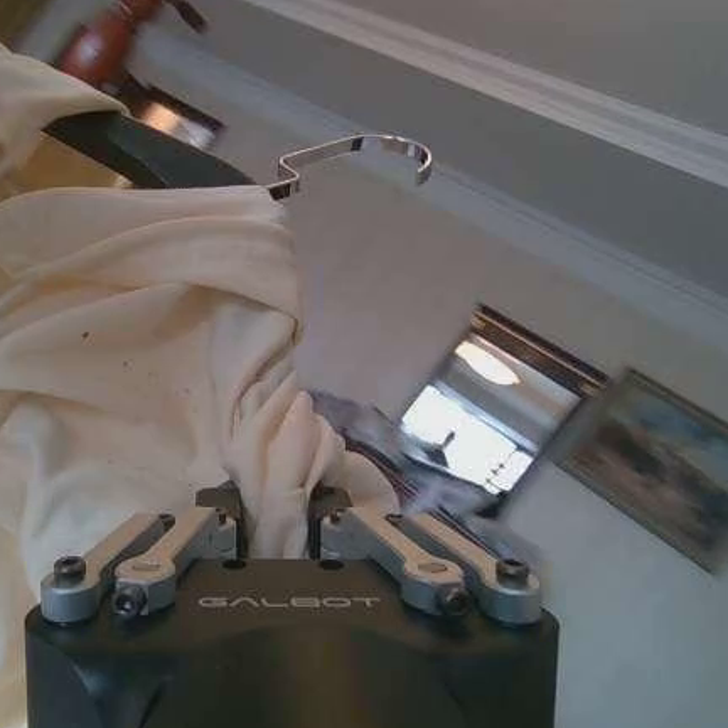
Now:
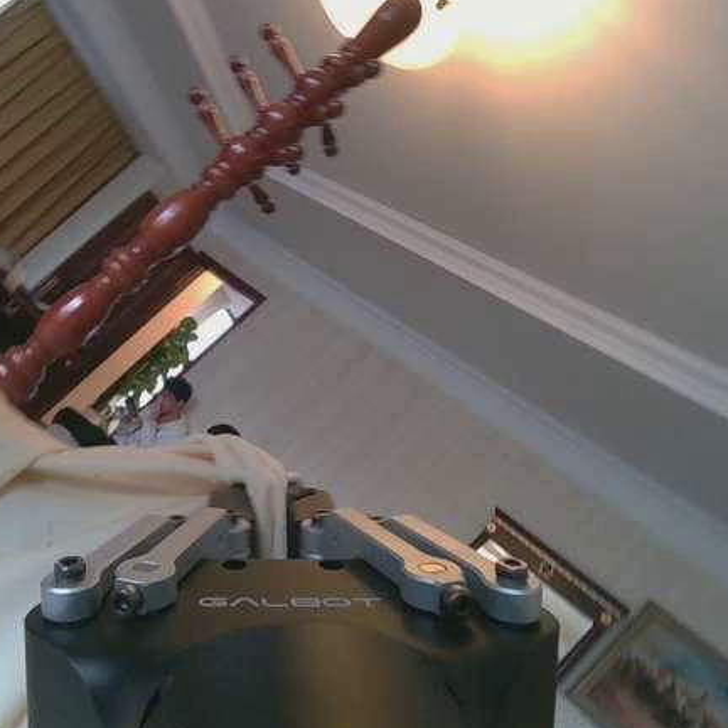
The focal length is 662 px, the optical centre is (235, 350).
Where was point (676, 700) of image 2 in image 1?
[654, 451]
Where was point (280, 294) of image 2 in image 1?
[240, 119]
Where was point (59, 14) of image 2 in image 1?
out of view
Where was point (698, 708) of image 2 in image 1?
[675, 455]
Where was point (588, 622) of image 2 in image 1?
[573, 396]
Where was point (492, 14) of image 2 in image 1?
out of view
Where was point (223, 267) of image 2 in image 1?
[175, 98]
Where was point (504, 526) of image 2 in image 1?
[489, 320]
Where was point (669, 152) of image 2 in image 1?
out of view
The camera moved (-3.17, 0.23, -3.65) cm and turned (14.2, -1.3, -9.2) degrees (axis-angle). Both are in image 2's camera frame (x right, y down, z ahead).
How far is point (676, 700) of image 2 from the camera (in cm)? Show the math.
Same point in image 1: (654, 451)
Lens distortion: small
With the camera's turn undone = (654, 451) rotated by (-14.2, 1.3, 9.2) degrees = (676, 708)
Shift in y = 708 - 700 = 8 px, too small to triangulate
Estimated depth ~ 289.4 cm
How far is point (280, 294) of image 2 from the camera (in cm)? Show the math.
Same point in image 1: (240, 119)
Lens distortion: small
With the camera's turn undone = (240, 119) rotated by (-14.2, 1.3, 9.2) degrees = (277, 296)
Shift in x = 277 - 280 = -3 px, too small to triangulate
Estimated depth ~ 519.1 cm
